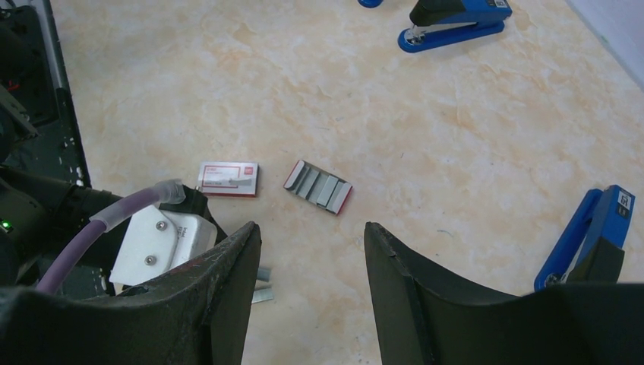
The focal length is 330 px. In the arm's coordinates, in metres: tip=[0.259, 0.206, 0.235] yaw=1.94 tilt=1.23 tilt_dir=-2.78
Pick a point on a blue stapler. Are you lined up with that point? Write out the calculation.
Blue stapler: pixel (600, 220)
Where the gripper would land if it went straight down: (311, 275)
Error right in the picture ≈ 0.299 m
Error up in the picture ≈ 0.049 m
Picture right, in the arm's axes = (cos(yaw), sin(yaw)) = (cos(1.94), sin(1.94)) = (-0.361, 0.933)
Picture up, in the arm's axes = (-sin(yaw), cos(yaw)) = (-0.933, -0.361)
Move = error right × picture right + error up × picture up = 0.299 × (-0.361, 0.933) + 0.049 × (-0.933, -0.361) = (-0.154, 0.261) m
New position = tip + move = (0.259, 0.206) + (-0.154, 0.261) = (0.105, 0.467) m
Length of the move = √((-0.154)² + 0.261²) = 0.303 m
Lined up (within 0.02 m)? 0.303 ≥ 0.02, so no
